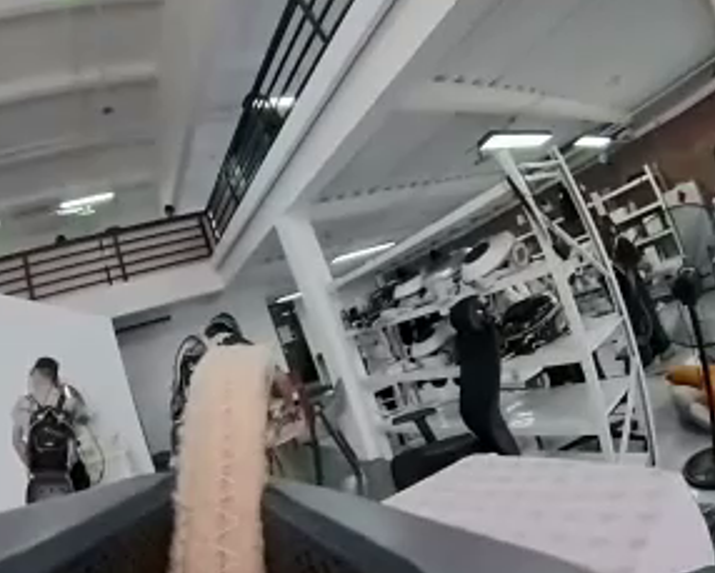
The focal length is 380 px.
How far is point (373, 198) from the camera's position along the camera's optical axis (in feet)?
15.349

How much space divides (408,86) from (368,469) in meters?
2.821

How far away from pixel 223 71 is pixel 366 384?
227.02 inches

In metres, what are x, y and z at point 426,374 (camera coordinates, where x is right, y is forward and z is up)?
(0.480, 2.665, -0.587)

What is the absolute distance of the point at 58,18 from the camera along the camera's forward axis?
331.3cm

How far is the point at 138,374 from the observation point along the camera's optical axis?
4770mm

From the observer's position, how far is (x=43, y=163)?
5.220 meters

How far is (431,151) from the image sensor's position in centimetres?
416.0

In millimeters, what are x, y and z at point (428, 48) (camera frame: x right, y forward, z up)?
(432, 1867, 1205)

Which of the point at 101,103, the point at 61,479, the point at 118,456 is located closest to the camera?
the point at 61,479

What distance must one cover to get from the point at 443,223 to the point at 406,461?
1269 mm

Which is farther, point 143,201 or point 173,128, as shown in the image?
point 143,201

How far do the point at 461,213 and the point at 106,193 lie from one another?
8093mm

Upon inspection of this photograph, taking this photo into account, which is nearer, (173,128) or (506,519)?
(506,519)

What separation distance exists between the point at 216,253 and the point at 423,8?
414.9 centimetres

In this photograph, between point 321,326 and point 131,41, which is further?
point 131,41

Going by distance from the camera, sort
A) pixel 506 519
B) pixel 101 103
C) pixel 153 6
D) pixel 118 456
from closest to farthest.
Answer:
pixel 506 519, pixel 118 456, pixel 153 6, pixel 101 103

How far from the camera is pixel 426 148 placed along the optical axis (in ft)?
13.178

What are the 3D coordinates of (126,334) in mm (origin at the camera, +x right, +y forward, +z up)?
(-3357, 4841, -730)

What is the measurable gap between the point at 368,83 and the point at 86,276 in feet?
14.678

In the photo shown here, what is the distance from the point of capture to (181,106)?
5.143 meters

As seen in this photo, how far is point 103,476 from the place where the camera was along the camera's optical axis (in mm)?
2463

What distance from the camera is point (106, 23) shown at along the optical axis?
12.643 feet
